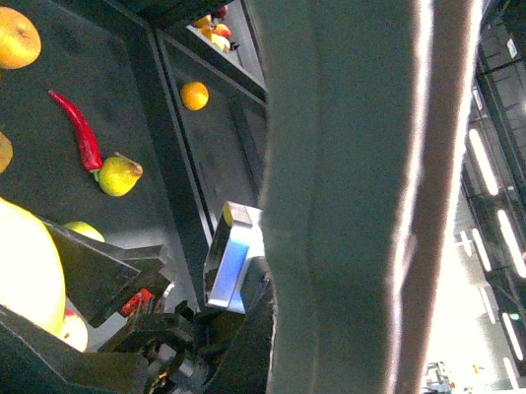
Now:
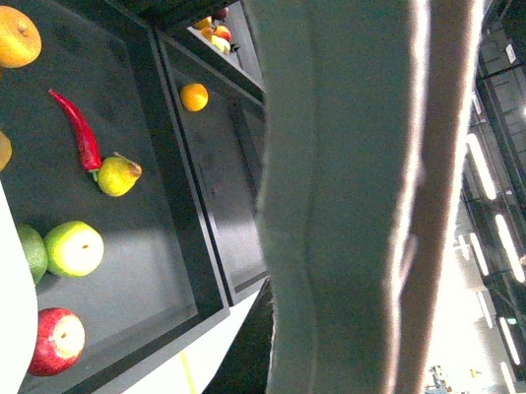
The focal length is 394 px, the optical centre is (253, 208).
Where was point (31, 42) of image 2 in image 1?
[30, 43]
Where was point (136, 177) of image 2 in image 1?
[137, 177]
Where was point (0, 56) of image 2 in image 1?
[0, 58]
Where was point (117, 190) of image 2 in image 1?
[118, 190]
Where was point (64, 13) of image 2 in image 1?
[63, 13]
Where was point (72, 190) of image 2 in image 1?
[73, 190]
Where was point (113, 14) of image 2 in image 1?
[112, 13]
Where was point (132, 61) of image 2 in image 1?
[132, 60]
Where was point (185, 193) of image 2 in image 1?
[186, 192]
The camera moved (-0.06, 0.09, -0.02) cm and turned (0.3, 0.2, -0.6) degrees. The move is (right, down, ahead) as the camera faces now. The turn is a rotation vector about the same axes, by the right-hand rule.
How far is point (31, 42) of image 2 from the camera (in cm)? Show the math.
Same point in image 1: (30, 43)
Lens distortion: small
With the camera's turn undone = (30, 43) rotated by (-0.3, -0.2, 0.6) degrees = (30, 43)
Parallax in x = 30 - 31 = -1 px, too small to triangulate
Estimated depth ≈ 56.7 cm
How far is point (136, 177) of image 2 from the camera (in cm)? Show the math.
Same point in image 1: (137, 177)
Lens distortion: small
With the camera's turn undone = (137, 177) rotated by (-0.3, -0.2, 0.6) degrees = (136, 178)
Parallax in y = 178 - 177 = 1 px, too small to triangulate
Estimated depth ≈ 70.3 cm
